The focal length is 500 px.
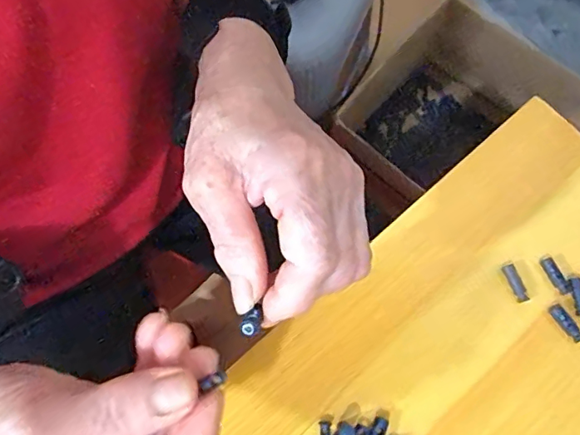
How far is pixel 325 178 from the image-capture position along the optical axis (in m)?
0.195

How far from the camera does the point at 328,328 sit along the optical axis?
31.0 centimetres

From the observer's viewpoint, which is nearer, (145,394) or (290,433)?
(145,394)

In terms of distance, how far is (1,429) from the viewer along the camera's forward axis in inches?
6.82

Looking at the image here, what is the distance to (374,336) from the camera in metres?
0.312

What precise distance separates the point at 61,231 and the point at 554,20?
2.967ft

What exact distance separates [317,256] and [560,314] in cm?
20.2

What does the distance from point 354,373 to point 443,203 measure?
0.127 m

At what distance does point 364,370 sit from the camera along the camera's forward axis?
0.304 metres

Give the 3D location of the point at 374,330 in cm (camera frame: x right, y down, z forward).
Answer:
(5.2, 6.9, 31.3)

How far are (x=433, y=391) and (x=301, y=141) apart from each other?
0.626ft

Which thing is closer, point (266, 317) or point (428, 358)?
point (266, 317)

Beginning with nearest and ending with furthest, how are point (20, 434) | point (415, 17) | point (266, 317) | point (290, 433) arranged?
point (20, 434)
point (266, 317)
point (290, 433)
point (415, 17)

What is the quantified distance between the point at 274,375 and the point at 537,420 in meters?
0.169

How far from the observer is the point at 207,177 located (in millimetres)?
205

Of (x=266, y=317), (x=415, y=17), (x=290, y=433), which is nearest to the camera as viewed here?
(x=266, y=317)

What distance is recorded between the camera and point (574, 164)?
34.7cm

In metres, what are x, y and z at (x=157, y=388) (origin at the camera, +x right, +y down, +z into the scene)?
(-0.050, 0.064, 0.188)

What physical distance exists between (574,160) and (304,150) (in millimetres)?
248

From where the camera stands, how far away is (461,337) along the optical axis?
12.30 inches

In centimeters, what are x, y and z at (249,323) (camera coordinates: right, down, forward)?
(-1.7, 4.3, 20.6)

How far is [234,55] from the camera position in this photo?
23.4 cm

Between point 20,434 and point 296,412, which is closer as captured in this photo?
point 20,434
